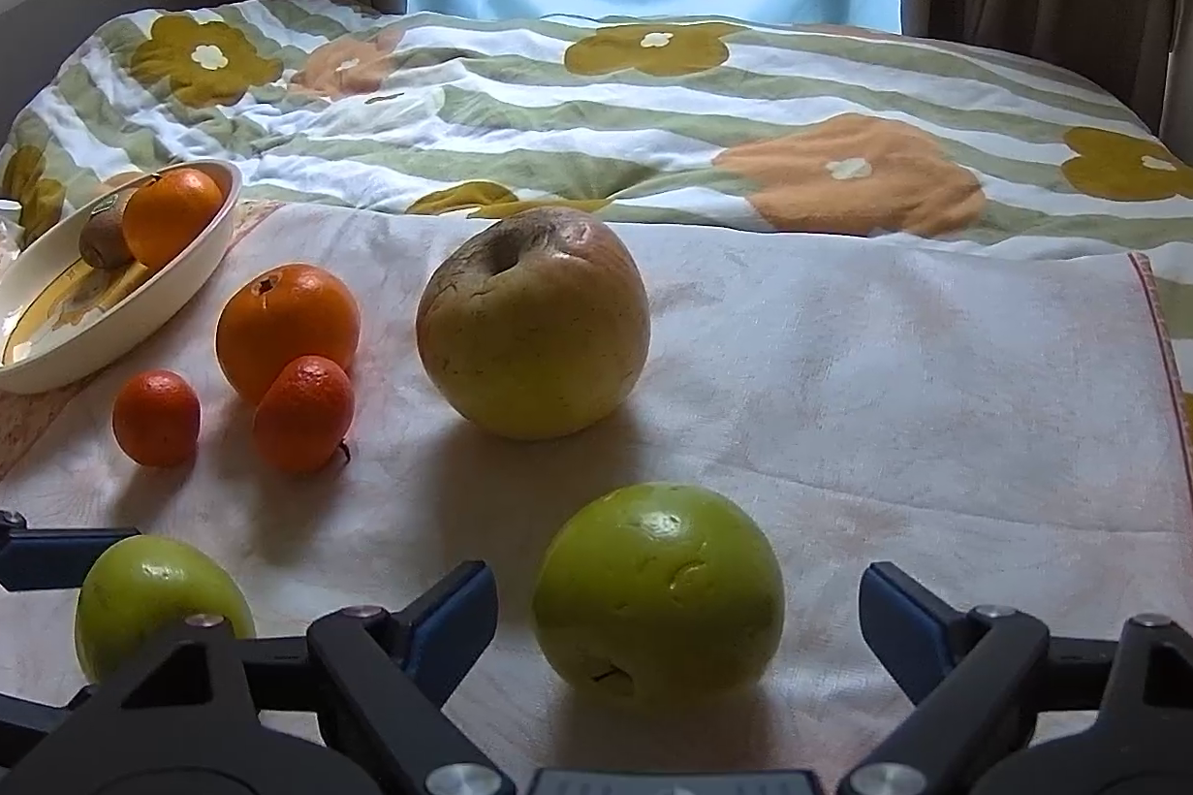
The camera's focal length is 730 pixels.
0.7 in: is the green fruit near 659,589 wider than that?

yes

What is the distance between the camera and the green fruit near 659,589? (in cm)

The z-distance from the camera to the green fruit near 659,589 is 12.2 cm.

